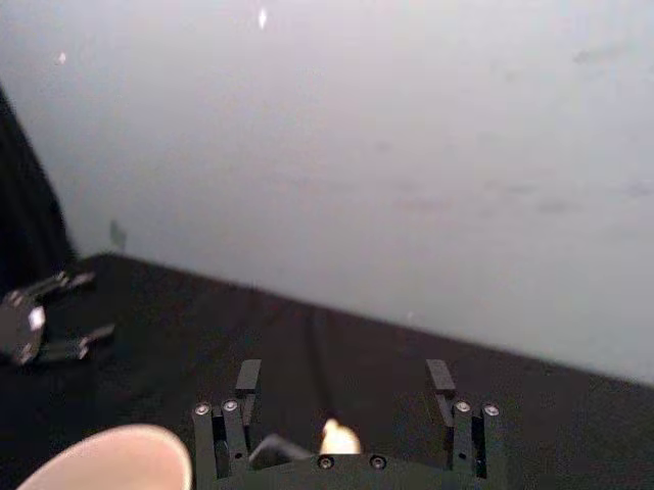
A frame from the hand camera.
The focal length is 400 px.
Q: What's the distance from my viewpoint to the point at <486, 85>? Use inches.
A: 13.2
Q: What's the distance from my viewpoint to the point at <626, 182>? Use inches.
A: 12.3
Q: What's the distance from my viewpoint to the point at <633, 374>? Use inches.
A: 14.7
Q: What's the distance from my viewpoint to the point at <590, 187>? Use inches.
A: 12.9
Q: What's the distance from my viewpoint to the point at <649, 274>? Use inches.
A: 13.0
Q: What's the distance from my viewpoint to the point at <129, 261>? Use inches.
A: 30.7
